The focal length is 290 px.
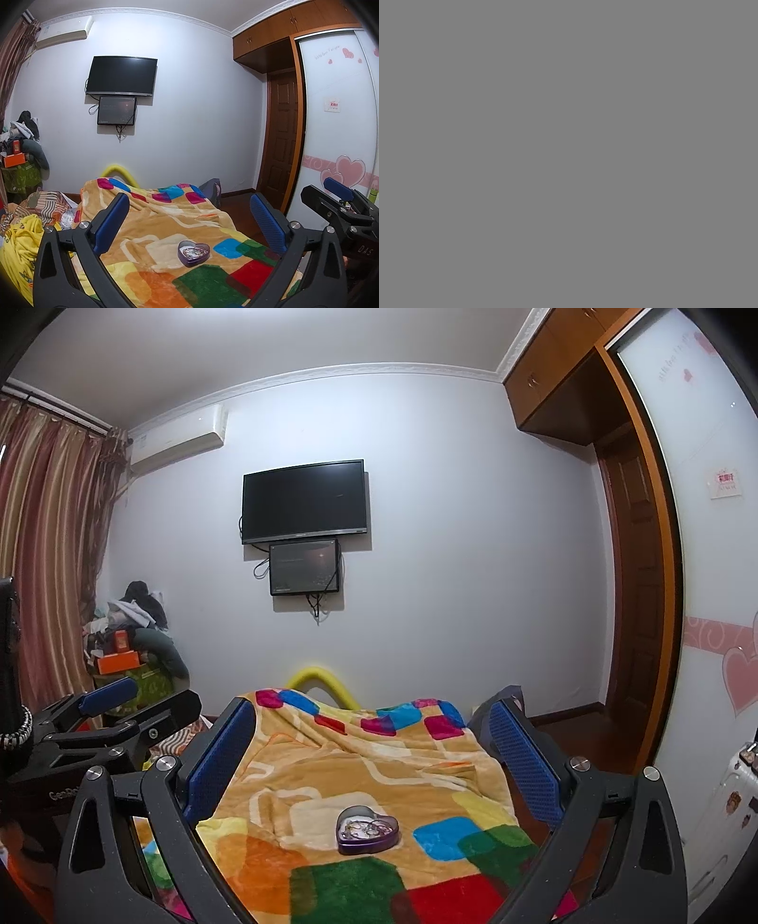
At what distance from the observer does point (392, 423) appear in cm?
153.5

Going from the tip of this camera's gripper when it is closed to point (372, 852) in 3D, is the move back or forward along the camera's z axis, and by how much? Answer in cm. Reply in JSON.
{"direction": "forward", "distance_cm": 21.2}

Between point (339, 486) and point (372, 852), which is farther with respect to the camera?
point (339, 486)

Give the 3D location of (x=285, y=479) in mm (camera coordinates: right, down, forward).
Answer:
(-485, -824, 1501)

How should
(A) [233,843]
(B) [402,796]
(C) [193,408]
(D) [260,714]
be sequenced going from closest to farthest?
1. (A) [233,843]
2. (B) [402,796]
3. (D) [260,714]
4. (C) [193,408]

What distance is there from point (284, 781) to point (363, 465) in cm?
155.4

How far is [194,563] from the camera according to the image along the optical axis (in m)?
1.64

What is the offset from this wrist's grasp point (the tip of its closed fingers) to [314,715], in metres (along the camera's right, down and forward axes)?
(-0.179, 0.270, 0.789)

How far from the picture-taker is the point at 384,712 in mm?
1005

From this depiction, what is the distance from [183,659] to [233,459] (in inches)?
54.58

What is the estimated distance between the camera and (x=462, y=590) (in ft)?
5.36

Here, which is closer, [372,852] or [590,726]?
[372,852]

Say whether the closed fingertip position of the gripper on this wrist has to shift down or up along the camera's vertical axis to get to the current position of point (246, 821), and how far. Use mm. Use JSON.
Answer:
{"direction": "down", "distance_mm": 286}

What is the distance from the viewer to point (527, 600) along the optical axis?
1.64 metres

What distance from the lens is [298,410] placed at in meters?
1.53

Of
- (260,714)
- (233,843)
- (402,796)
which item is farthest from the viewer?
(260,714)

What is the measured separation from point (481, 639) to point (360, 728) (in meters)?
1.04

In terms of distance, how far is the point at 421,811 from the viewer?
435mm

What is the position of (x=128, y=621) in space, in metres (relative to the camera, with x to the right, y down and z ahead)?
(-1.507, -0.001, 1.370)

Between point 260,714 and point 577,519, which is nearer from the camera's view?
point 260,714

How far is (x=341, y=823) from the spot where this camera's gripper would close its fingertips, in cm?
40.2

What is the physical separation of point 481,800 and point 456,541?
143.3 centimetres

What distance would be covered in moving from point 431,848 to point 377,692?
1364mm

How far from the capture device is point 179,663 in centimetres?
162.9

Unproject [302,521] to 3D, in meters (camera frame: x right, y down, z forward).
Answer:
(-0.371, -0.559, 1.527)

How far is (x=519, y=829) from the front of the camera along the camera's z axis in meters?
0.35

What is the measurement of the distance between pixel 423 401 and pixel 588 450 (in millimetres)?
1337
